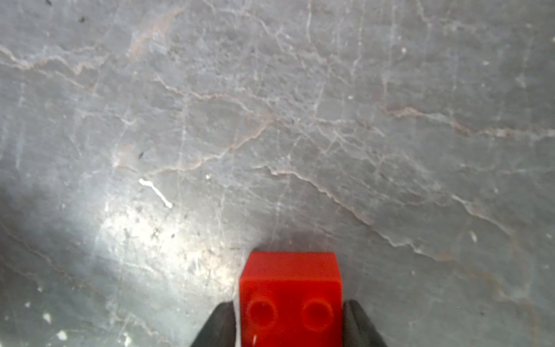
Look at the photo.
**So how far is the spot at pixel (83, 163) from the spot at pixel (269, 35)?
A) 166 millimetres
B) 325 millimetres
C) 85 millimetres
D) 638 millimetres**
C

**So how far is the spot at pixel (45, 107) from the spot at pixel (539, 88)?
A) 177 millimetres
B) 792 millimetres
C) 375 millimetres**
A

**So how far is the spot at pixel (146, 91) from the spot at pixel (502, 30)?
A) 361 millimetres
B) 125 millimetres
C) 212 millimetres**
B

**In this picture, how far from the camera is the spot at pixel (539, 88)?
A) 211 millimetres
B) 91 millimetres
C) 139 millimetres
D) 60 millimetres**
B

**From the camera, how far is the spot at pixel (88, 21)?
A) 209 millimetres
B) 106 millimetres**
B

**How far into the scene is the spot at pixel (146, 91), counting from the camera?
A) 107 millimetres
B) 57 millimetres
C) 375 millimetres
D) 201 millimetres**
A

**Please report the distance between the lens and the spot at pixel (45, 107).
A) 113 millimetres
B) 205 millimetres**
A

